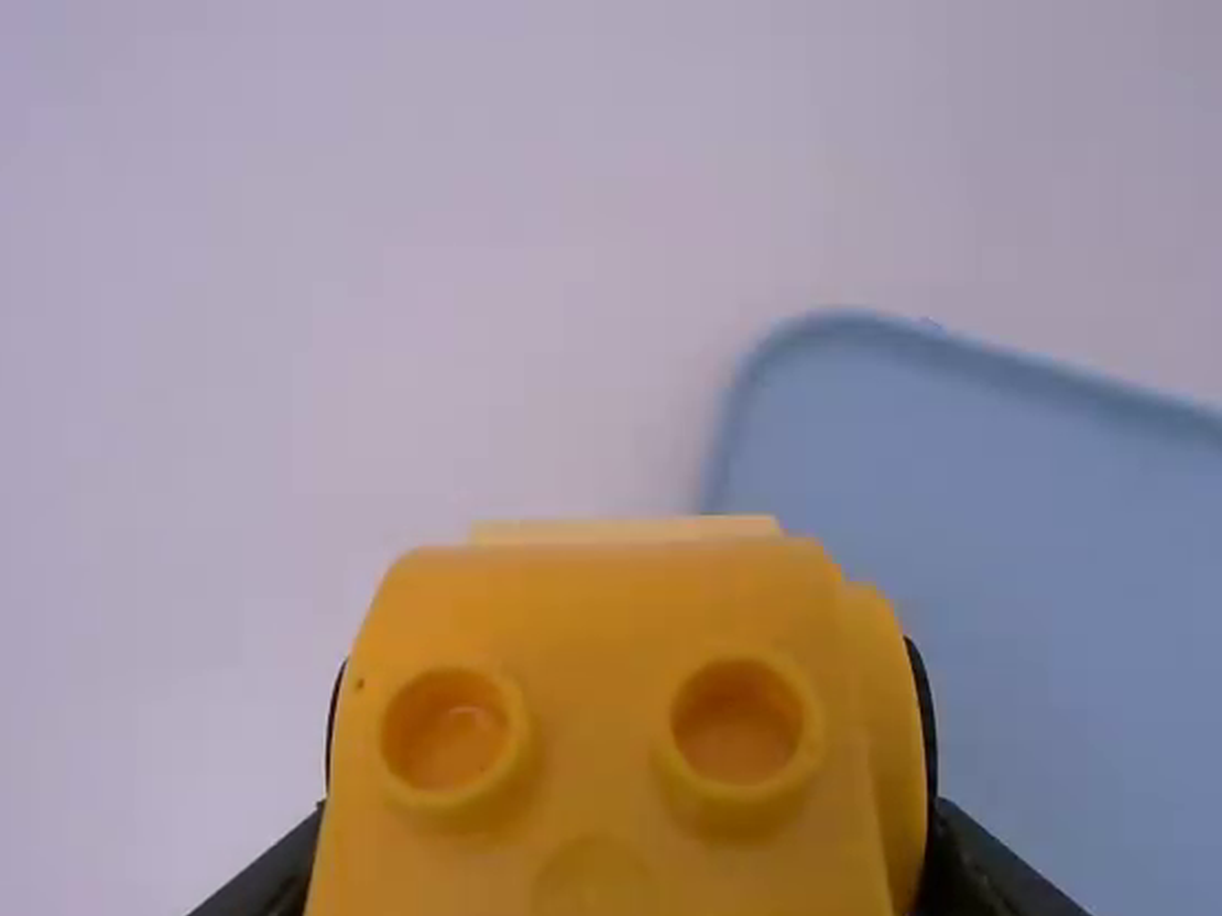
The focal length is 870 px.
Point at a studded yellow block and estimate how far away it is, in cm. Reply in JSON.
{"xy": [622, 826], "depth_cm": 6.4}
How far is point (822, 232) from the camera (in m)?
0.24
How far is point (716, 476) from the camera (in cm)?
21.7
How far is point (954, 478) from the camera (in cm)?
21.9
